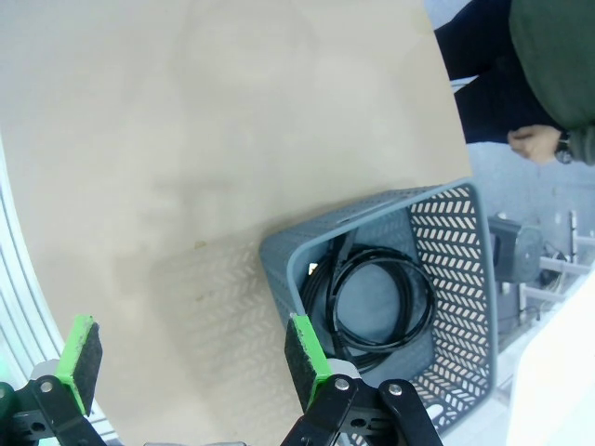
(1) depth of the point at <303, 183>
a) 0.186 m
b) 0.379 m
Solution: b)
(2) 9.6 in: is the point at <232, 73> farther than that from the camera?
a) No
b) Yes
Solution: b)
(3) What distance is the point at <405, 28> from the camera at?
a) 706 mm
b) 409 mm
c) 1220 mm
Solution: b)
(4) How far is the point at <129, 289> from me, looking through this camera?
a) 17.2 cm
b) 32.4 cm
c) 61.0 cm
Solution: b)
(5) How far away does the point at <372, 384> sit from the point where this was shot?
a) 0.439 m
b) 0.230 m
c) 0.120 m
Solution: a)
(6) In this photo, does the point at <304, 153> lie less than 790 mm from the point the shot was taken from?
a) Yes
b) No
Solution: a)
